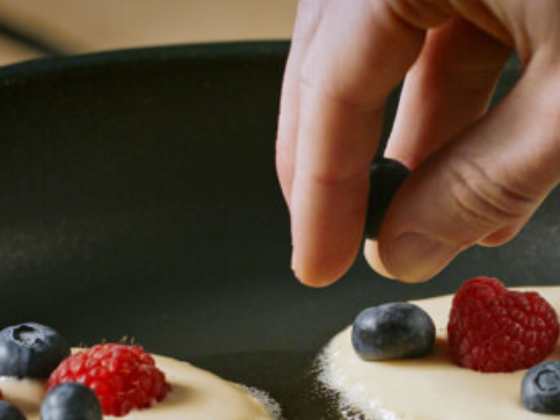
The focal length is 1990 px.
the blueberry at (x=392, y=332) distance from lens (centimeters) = 39
